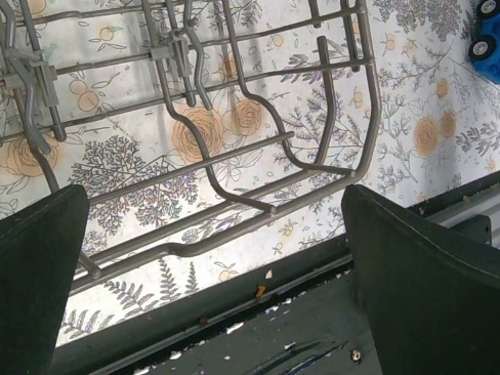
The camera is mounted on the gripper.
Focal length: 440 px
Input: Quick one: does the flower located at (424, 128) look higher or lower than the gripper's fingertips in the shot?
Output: higher
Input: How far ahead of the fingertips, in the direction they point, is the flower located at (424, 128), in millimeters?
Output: 205 mm
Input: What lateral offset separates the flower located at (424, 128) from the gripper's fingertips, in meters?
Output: right by 0.203 m
